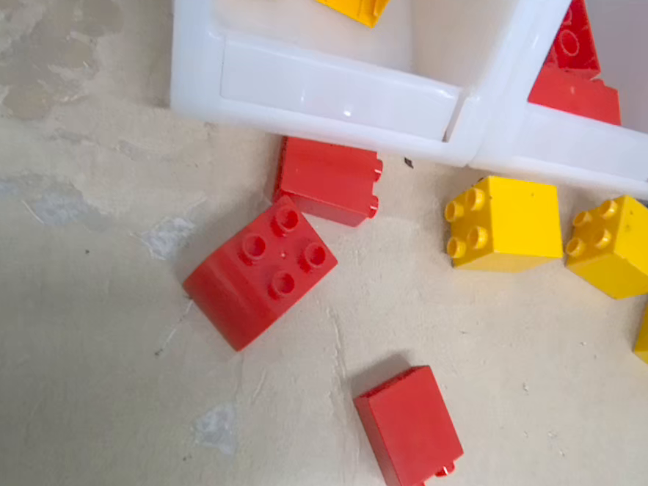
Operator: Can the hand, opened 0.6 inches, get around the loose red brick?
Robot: no
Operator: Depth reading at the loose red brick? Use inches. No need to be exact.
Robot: 8
